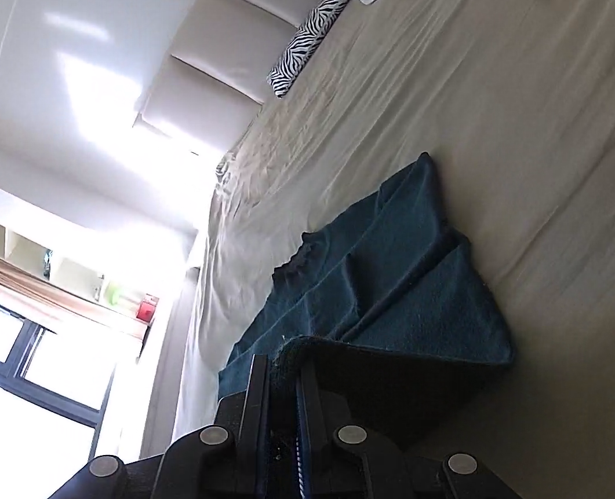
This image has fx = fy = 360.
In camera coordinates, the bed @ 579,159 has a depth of 8.4 inches.
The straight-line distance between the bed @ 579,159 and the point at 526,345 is 5.9 inches.
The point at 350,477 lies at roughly 2.6 inches from the camera.
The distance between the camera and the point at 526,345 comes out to 8.1 inches.
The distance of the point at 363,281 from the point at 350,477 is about 13.3 inches.
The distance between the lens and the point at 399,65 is 22.2 inches.
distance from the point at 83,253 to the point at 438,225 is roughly 92.8 inches
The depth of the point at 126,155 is 81.1 inches.
